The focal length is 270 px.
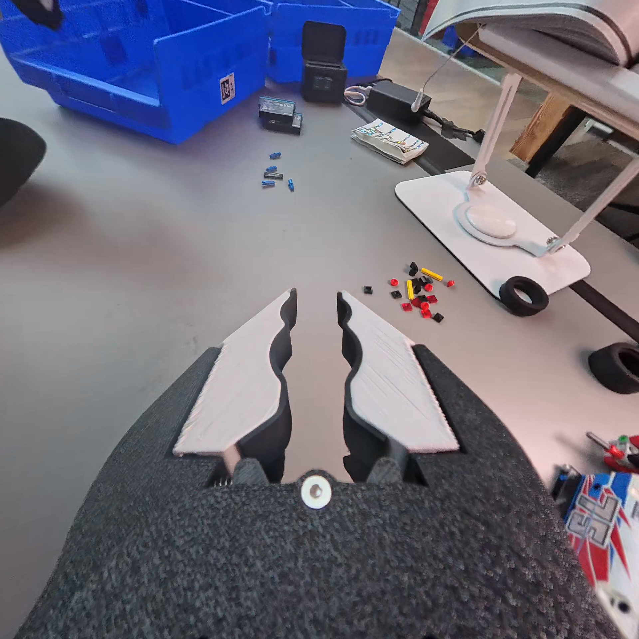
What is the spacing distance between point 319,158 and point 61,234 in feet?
1.047

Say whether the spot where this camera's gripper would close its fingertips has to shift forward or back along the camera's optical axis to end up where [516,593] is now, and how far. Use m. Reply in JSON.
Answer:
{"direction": "back", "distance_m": 0.113}

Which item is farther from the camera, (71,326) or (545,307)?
(545,307)

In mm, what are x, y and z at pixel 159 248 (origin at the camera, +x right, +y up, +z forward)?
(-155, 69, 261)

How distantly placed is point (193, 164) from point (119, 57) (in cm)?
27.6

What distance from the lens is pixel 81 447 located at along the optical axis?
6.57 inches

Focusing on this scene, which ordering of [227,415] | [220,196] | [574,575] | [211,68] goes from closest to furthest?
[574,575] < [227,415] < [220,196] < [211,68]

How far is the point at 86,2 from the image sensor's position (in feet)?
1.192

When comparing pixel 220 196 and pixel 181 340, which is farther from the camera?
pixel 220 196

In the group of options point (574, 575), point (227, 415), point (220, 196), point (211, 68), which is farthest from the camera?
point (211, 68)

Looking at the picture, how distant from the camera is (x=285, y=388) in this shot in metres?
0.080

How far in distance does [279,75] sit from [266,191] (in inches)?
13.59

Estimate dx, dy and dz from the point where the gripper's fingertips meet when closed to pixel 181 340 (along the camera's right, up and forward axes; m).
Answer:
(-0.110, -0.032, 0.061)

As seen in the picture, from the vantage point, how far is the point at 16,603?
13.0 centimetres

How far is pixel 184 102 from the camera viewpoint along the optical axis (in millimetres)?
333

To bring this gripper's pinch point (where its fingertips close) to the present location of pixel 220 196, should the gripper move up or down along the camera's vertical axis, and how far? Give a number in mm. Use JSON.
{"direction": "up", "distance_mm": 130}

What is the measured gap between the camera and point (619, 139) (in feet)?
8.133

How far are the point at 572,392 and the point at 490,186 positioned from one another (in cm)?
31.3

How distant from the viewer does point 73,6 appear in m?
0.353

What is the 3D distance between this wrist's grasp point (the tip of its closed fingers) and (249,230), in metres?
0.177

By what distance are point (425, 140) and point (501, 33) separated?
0.827 feet

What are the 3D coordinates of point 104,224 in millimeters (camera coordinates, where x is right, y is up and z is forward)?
(-215, 95, 267)

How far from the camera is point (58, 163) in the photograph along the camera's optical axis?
306 mm

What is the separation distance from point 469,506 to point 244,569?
43 mm

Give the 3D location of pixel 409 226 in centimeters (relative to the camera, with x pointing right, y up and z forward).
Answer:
(11.1, 11.5, 33.1)

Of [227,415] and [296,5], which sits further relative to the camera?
[296,5]

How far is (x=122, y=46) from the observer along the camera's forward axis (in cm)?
42.0
